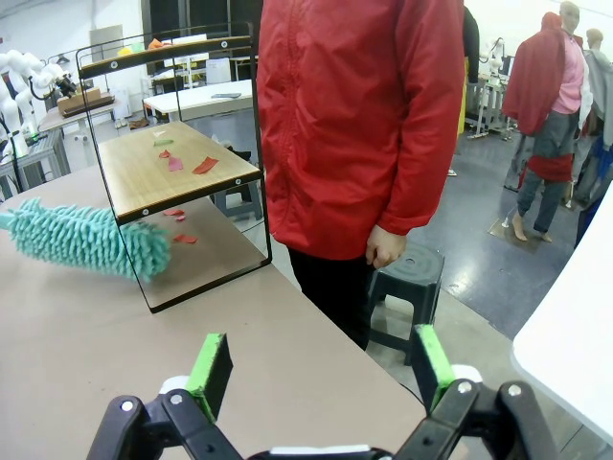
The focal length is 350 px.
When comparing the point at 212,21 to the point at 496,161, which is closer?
the point at 496,161

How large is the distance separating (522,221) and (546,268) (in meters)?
0.410

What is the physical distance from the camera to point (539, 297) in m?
1.661

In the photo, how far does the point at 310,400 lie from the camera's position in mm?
357

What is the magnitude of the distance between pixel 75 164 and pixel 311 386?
3.725 m

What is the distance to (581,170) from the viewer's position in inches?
92.72

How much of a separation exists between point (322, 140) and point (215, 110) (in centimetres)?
137.6

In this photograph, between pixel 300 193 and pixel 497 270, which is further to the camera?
pixel 497 270

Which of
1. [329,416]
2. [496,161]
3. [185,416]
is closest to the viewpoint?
[185,416]

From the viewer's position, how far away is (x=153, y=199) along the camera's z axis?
1.324 feet

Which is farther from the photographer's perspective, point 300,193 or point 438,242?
point 438,242

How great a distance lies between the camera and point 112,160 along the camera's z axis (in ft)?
1.781

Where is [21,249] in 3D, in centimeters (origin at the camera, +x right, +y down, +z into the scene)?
(-47.1, 1.6, 42.9)

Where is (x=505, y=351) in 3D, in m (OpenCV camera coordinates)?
(0.936, 0.524, 1.386)

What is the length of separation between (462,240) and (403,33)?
1.961 m

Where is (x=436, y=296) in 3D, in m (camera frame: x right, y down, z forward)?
(0.539, 0.236, 1.361)

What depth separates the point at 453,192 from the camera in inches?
107.71

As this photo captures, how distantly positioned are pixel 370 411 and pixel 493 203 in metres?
2.713

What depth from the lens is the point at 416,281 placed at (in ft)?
3.925

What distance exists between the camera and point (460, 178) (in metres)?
2.965

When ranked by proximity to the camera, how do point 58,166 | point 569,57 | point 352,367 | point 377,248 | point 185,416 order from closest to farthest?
1. point 185,416
2. point 352,367
3. point 377,248
4. point 569,57
5. point 58,166

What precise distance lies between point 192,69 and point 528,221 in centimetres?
517.6

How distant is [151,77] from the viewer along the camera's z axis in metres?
4.697
